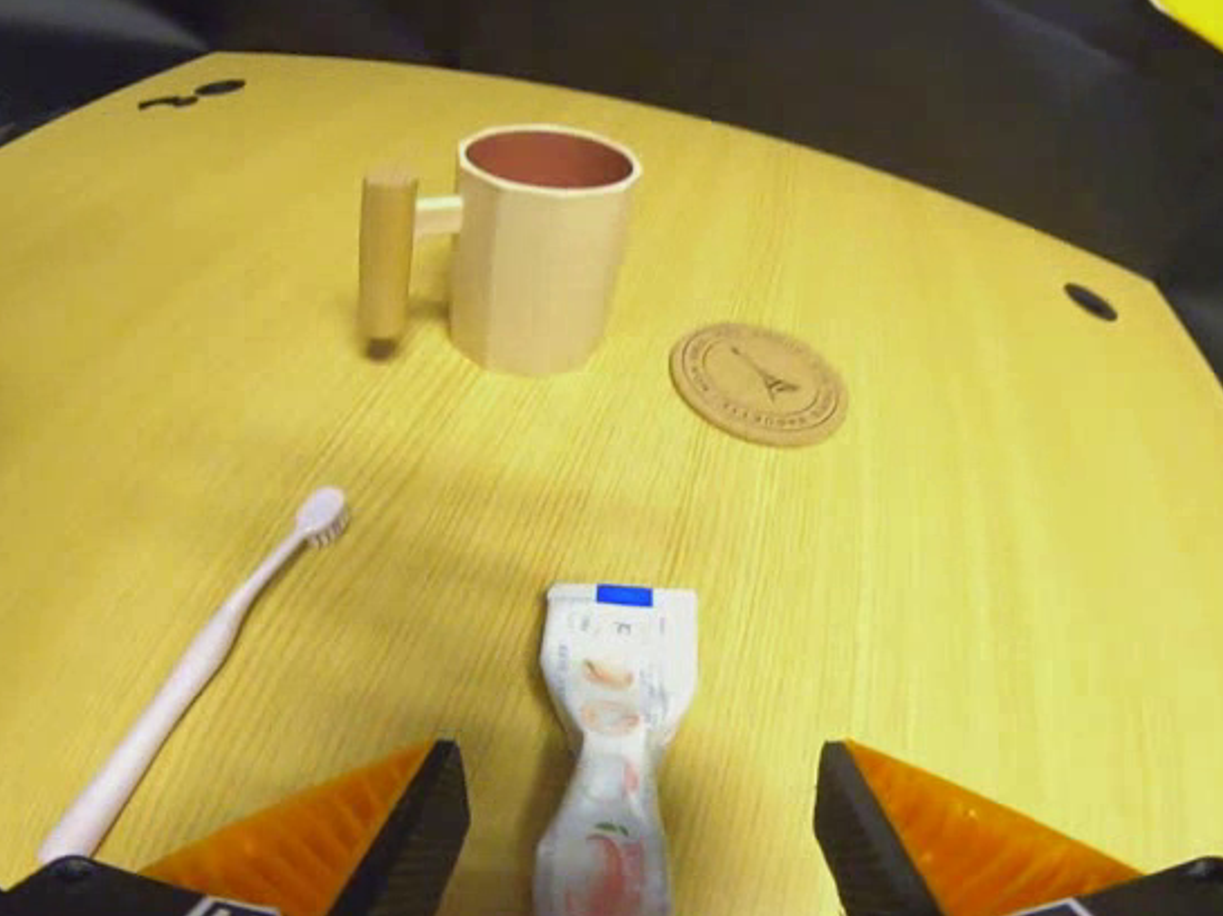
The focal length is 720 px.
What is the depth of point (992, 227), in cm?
60.7
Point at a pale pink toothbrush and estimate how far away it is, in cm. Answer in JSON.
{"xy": [191, 685], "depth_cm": 18.1}
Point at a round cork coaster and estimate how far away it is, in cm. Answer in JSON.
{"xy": [759, 385], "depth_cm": 36.2}
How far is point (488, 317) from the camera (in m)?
0.31
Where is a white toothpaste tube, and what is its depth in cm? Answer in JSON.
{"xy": [607, 795], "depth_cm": 16.6}
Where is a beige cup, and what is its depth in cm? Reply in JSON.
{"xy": [541, 245], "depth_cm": 28.1}
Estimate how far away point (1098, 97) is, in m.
0.48
